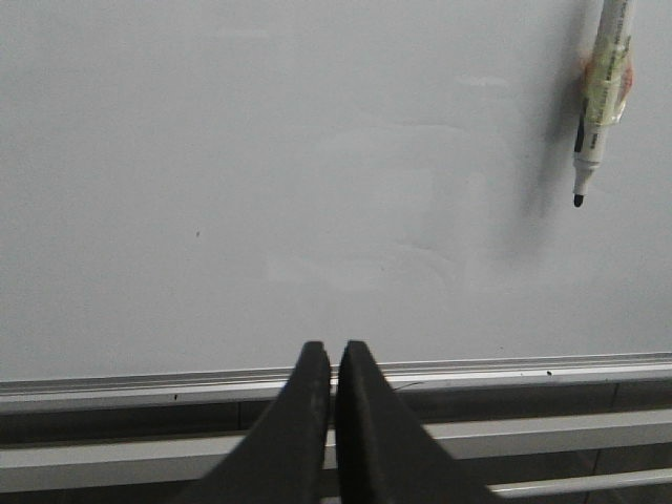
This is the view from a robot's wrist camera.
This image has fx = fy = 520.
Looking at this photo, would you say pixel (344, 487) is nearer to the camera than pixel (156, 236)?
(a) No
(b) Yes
b

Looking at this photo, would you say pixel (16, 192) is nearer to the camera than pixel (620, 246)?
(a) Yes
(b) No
a

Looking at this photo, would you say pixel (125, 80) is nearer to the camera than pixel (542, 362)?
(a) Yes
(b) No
a

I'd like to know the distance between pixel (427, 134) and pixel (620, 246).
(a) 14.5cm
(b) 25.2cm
a

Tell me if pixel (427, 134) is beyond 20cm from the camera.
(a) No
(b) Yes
b

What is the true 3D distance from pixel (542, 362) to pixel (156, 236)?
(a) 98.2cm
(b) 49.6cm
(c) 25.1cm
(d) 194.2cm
c

